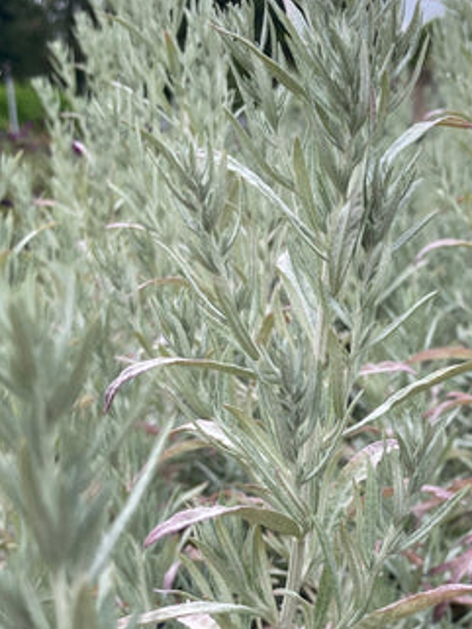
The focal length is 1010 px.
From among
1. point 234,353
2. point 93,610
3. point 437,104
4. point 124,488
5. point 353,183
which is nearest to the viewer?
point 93,610

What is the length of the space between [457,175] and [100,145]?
1243 millimetres

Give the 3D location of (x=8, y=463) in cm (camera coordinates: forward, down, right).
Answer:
(50, 7, -11)

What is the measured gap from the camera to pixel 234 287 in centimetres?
110

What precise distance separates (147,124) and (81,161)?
1.80 m

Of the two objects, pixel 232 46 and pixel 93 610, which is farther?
pixel 232 46

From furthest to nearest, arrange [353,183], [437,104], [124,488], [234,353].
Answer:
[437,104]
[124,488]
[234,353]
[353,183]

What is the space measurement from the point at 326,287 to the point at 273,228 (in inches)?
24.1

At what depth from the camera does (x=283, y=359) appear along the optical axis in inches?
32.8

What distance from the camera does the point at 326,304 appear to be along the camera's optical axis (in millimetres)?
868

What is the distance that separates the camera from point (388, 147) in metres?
0.94

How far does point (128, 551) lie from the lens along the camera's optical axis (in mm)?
1415

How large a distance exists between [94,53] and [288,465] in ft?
6.72

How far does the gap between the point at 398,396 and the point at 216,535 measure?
0.72ft

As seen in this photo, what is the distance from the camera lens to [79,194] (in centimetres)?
277

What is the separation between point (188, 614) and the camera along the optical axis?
0.84 m

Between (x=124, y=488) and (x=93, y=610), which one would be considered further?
(x=124, y=488)

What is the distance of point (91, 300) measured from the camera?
5.39ft

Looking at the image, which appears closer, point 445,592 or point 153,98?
point 445,592

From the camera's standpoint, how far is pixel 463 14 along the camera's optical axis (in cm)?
197

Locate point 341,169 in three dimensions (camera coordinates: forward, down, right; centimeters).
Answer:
(88, -12, 9)

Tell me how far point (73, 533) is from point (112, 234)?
1.65 m

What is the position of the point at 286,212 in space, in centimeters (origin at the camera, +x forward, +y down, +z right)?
(86, -8, 4)
